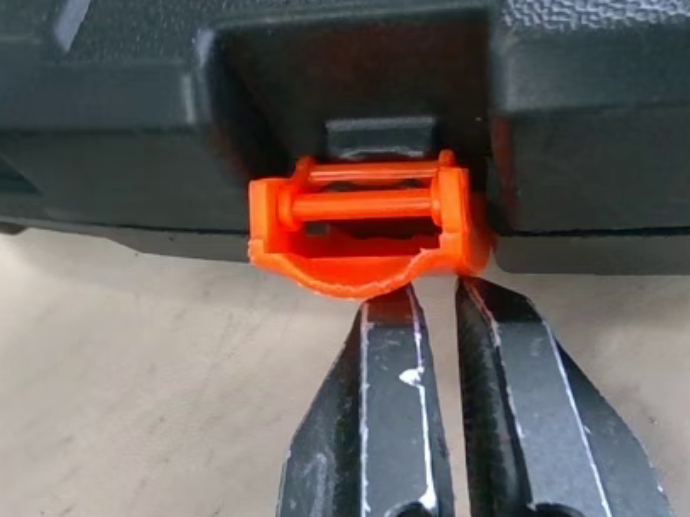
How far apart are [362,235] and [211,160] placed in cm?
2.3

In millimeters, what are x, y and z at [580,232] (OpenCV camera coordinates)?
(36, -4, 100)

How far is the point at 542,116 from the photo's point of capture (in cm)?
7.2

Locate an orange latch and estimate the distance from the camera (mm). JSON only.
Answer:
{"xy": [369, 221], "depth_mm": 90}

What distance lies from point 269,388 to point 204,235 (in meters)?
0.031

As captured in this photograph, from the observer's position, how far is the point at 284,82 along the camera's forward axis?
8.9cm

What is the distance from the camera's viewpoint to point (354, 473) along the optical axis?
0.062m

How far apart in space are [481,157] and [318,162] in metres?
0.025

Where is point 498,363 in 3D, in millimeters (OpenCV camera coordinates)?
(17, 11, 73)

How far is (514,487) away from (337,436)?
0.017 meters

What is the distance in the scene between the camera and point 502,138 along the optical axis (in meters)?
0.079

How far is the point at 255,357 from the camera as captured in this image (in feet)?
0.427

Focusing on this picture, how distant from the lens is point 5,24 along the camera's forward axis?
0.097 meters

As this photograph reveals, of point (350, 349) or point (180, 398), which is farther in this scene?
point (180, 398)

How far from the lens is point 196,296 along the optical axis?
0.139 m

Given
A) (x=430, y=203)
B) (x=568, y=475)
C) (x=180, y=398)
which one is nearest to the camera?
(x=568, y=475)

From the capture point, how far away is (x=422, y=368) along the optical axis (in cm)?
7.2

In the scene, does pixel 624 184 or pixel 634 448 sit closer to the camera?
pixel 634 448
